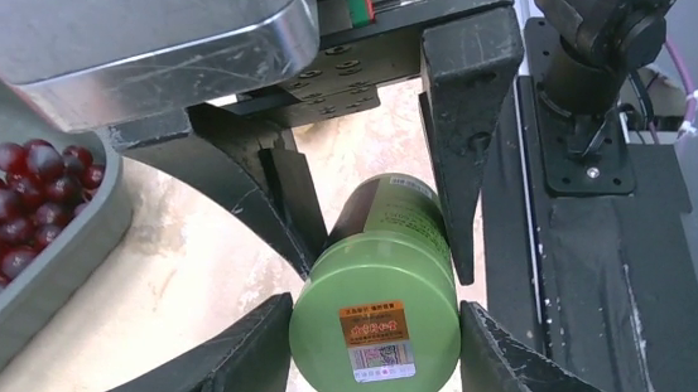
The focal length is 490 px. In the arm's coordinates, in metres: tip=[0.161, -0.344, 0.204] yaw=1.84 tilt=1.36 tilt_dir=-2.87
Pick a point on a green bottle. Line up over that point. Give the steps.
Green bottle: pixel (374, 335)
Where the gripper would land: (375, 313)
Offset right in the picture: about 0.000 m
Offset up in the picture: about -0.009 m
Picture right, in the arm's axes = (cos(yaw), sin(yaw)) = (cos(1.84), sin(1.84)) = (-0.266, 0.964)
Picture up, in the arm's axes = (-sin(yaw), cos(yaw)) = (-0.964, -0.266)
Move = offset right * picture right + offset up * picture up = 0.000 * (-0.266, 0.964) + (-0.009) * (-0.964, -0.266) = (0.009, 0.002) m
New position = tip + move = (0.161, -0.344) + (0.009, 0.002) = (0.170, -0.342) m
Distance to move = sqrt(0.009^2 + 0.002^2) = 0.009 m
Lined up already (within 0.02 m)? 0.009 < 0.02, so yes
